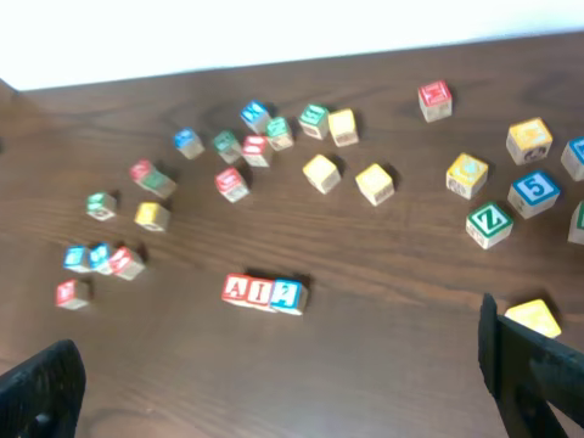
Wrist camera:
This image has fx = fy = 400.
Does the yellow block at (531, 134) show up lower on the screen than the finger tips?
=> no
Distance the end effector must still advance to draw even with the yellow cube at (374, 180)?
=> 35.0 cm
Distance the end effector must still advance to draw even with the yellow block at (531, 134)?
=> 32.9 cm
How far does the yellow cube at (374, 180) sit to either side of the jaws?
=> right by 11.6 cm
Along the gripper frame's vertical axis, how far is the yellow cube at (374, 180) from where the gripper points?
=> down by 7.6 cm
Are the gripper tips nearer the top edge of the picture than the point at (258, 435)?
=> yes
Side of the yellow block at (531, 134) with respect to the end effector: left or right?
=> right
